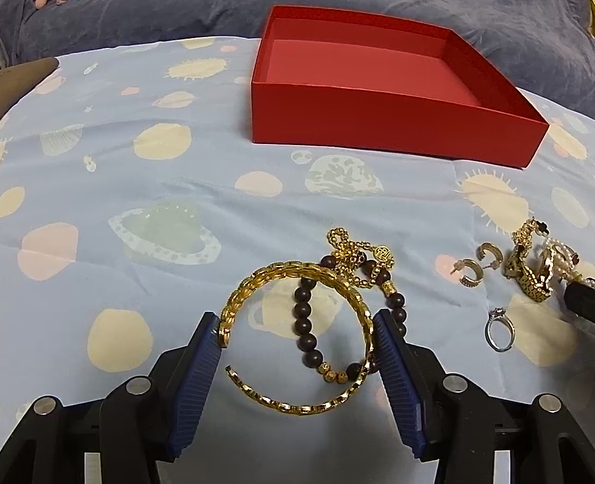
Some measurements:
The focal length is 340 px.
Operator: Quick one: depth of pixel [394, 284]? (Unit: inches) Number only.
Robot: 6.8
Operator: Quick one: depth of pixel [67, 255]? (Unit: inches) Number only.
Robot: 6.5
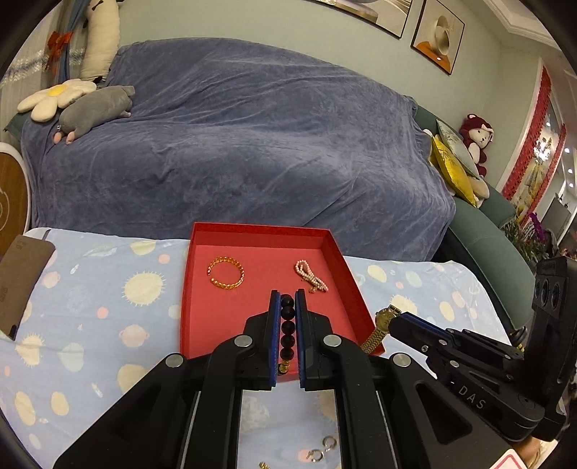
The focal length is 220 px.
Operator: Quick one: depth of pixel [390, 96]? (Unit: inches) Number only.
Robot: 46.6
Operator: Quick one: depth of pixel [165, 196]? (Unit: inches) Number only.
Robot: 27.3
